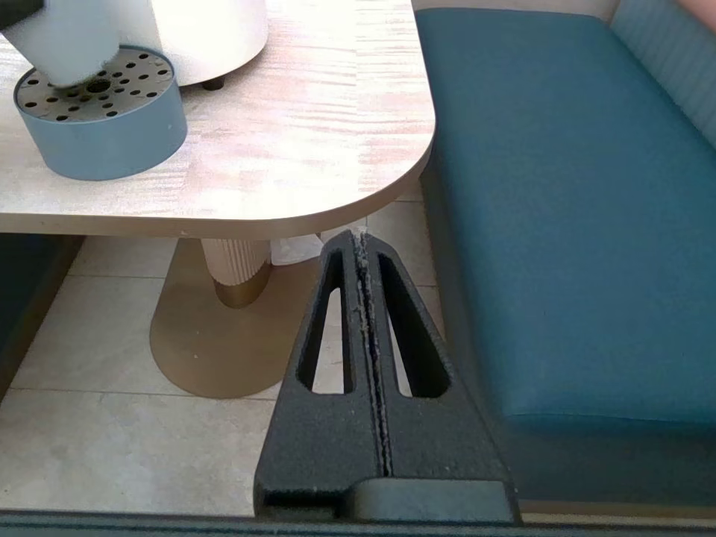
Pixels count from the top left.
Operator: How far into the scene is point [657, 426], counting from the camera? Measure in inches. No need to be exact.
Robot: 24in from the camera.
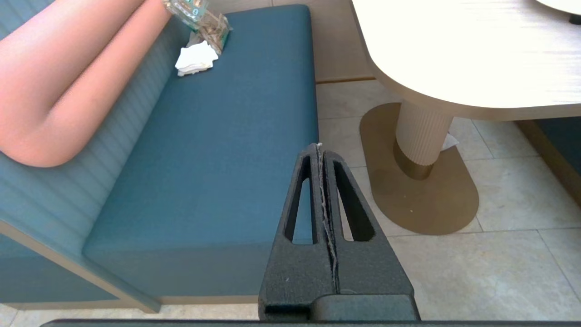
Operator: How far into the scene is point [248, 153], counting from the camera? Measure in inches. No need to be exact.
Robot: 29in from the camera.
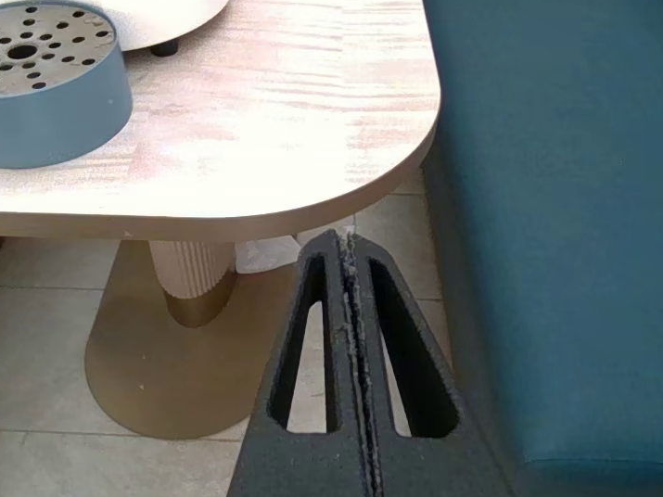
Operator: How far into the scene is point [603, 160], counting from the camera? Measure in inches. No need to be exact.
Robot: 34in from the camera.
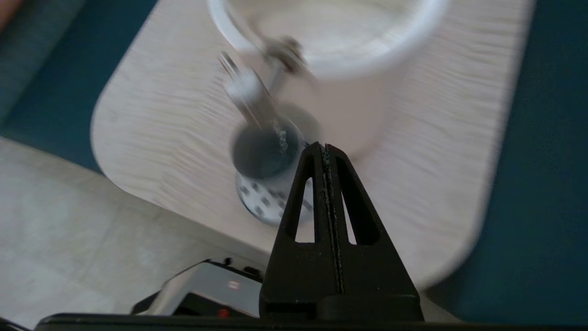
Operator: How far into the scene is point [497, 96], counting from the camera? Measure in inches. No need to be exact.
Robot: 18in from the camera.
